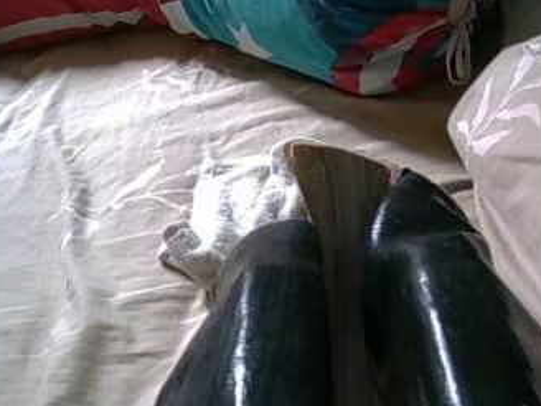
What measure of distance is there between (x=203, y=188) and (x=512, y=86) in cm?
29.7

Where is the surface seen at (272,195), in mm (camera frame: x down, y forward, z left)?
(-6, 564, -2)

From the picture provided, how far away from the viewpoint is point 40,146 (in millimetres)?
791

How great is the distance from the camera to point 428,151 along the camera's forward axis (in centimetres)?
57.2

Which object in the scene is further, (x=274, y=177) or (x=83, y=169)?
(x=83, y=169)

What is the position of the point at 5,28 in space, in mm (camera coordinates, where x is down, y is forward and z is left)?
(-240, 964, 367)

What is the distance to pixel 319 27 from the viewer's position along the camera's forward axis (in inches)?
23.25

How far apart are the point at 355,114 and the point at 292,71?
0.119 meters

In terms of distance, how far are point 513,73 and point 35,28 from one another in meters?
0.699

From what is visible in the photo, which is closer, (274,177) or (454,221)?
(454,221)

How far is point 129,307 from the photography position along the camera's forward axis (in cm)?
55.1

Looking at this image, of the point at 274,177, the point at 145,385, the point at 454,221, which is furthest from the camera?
the point at 274,177

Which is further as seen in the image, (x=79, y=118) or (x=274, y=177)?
(x=79, y=118)

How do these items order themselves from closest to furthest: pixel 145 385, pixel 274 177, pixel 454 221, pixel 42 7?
pixel 454 221
pixel 145 385
pixel 274 177
pixel 42 7

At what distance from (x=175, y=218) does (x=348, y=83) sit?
0.206m

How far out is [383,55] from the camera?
588mm

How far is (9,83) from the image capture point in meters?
0.936

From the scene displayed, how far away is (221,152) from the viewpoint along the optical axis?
0.673 meters

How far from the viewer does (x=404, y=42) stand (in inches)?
22.72

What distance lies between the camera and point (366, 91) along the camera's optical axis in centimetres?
62.7

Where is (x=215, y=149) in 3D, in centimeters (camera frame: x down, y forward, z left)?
(-5.4, 68.1, 5.6)

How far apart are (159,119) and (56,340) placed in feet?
0.970

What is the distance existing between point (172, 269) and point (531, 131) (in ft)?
1.033
